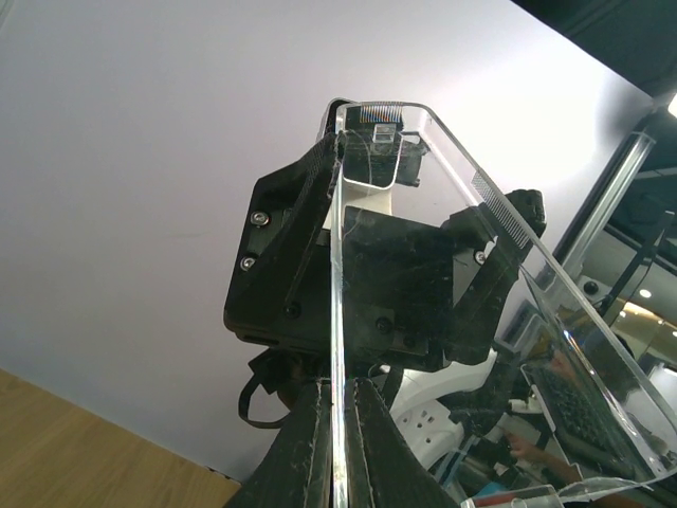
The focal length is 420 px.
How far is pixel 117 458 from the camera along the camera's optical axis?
592 millimetres

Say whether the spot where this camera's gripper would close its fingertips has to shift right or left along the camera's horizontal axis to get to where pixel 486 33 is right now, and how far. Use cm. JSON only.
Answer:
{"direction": "right", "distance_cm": 25.2}

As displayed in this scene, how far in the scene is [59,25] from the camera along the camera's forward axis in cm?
63.7

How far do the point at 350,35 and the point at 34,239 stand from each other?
614 mm

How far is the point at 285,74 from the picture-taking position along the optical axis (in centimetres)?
67.3

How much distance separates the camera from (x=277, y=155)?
0.684 m

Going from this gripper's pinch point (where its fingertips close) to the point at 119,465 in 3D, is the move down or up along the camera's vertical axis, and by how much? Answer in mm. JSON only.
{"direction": "down", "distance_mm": 259}

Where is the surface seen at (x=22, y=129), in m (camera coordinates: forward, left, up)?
(0.650, 0.498, 0.204)

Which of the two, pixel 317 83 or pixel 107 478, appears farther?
pixel 317 83

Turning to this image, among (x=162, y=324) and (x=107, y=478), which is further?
(x=162, y=324)

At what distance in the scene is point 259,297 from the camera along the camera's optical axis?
157mm

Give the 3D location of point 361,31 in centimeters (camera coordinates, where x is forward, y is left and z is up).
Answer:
(67.6, -4.0, 37.3)

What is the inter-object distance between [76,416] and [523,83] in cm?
90.4

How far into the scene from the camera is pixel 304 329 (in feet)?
0.549

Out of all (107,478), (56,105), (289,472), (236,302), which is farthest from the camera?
(56,105)

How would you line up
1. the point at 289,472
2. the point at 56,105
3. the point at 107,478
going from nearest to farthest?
the point at 289,472 < the point at 107,478 < the point at 56,105

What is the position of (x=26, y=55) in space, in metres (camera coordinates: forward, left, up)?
(0.639, 0.482, 0.315)

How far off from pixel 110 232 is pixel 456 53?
647mm

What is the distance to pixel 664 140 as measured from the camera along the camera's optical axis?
730 millimetres

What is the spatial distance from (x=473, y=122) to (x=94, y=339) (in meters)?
0.736

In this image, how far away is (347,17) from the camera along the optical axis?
0.672 metres

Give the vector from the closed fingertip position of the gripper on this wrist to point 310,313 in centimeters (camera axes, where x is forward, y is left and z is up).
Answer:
(7.4, 1.1, 1.2)

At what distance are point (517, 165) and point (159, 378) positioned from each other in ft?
2.361

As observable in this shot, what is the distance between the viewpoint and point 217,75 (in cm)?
66.4

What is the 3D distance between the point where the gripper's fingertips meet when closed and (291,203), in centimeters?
9.7

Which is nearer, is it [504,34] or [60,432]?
[60,432]

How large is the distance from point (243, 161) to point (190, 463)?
498 millimetres
